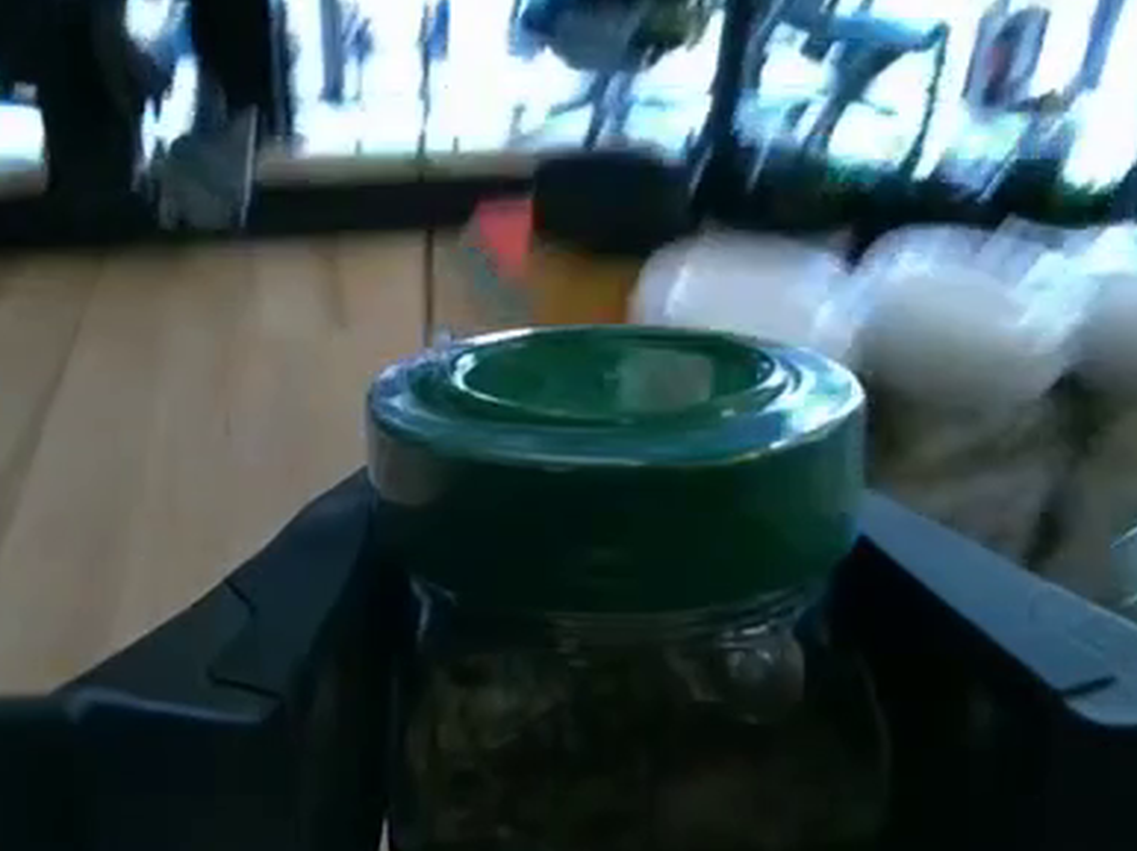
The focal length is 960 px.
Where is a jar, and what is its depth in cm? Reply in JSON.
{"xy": [620, 466], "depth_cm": 7.0}
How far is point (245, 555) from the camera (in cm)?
34.5
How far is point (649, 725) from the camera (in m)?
0.075
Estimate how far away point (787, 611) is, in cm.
7.7
